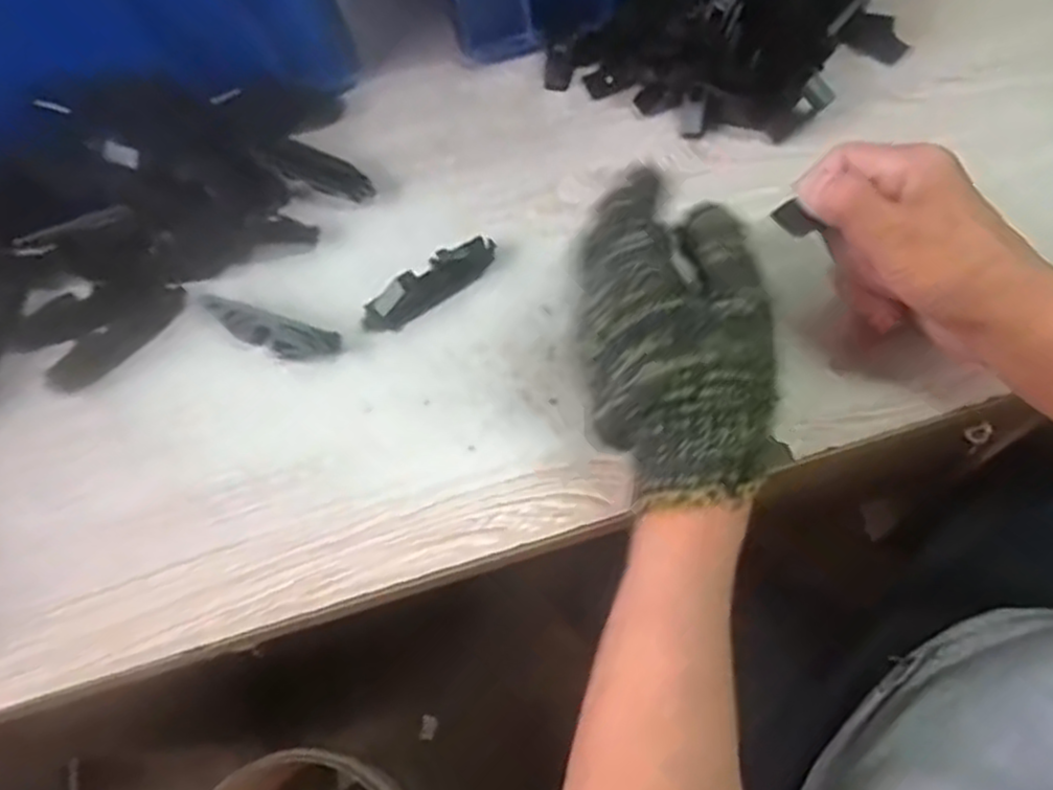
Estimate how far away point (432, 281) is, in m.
0.423
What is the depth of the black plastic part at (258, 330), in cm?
42.3
